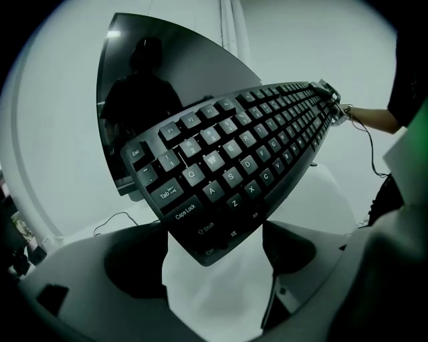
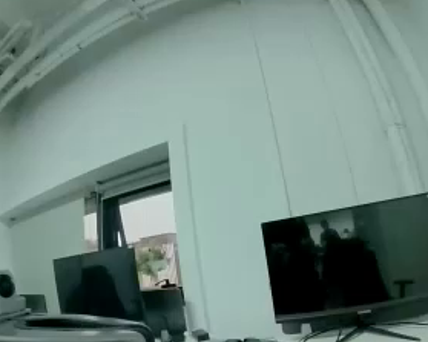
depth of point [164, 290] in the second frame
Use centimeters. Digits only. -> 98.9
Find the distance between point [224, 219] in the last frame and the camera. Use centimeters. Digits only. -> 111.1
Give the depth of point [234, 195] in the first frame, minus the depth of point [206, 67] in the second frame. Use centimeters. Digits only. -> -139.3
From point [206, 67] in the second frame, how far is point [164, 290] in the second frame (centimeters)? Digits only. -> 130.7
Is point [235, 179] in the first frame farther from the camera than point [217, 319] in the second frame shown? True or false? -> false
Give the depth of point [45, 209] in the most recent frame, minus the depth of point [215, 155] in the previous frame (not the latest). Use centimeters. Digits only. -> 191.5
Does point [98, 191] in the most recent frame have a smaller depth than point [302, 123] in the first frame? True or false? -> false
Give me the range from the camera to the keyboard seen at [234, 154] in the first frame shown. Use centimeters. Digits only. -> 7.9
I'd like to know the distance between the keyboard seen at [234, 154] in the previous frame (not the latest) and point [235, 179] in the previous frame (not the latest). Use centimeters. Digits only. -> 2.0
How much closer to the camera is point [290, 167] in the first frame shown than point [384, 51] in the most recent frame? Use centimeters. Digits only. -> 98.9
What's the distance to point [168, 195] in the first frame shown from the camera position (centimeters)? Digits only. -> 7.5
